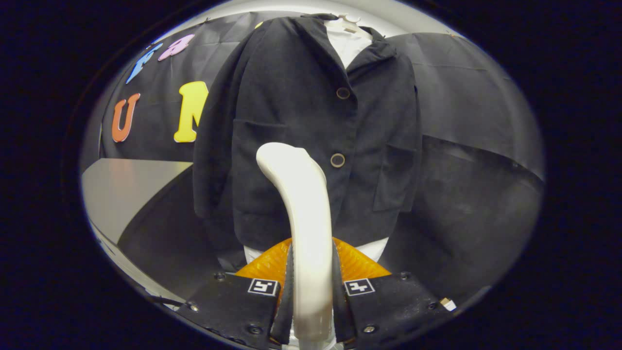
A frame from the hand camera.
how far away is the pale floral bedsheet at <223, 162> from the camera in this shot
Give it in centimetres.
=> no pale floral bedsheet in this image
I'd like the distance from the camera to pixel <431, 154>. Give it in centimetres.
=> roughly 40.3 centimeters
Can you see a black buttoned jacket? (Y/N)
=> Y
